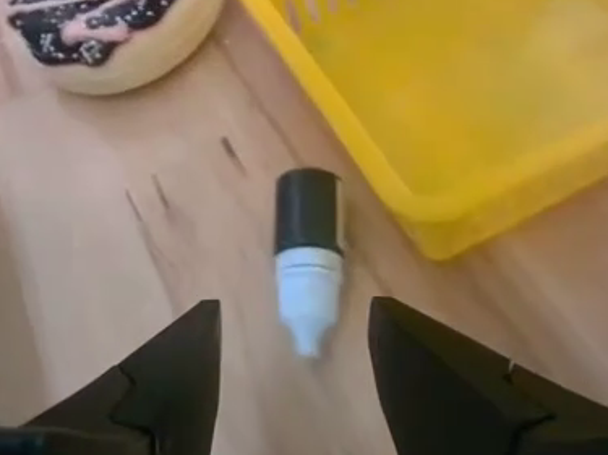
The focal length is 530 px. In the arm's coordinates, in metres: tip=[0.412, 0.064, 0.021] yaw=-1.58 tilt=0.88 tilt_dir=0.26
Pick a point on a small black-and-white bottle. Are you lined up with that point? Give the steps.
Small black-and-white bottle: pixel (307, 250)
Spot straight below the gripper: (330, 358)
Gap right in the picture ≈ -0.001 m
Gap up in the picture ≈ 0.024 m
Picture right, in the arm's axes = (cos(yaw), sin(yaw)) = (cos(-1.58), sin(-1.58)) = (-0.009, -1.000)
Picture up, in the arm's axes = (-sin(yaw), cos(yaw)) = (1.000, -0.009)
Move = gap right · picture right + gap up · picture up = -0.001 · (-0.009, -1.000) + 0.024 · (1.000, -0.009) = (0.024, 0.001) m
New position = tip + move = (0.412, 0.064) + (0.024, 0.001) = (0.436, 0.065) m
Distance to move = √(0.024² + 0.001²) = 0.024 m
Lined up (within 0.02 m)? 0.024 ≥ 0.02, so no
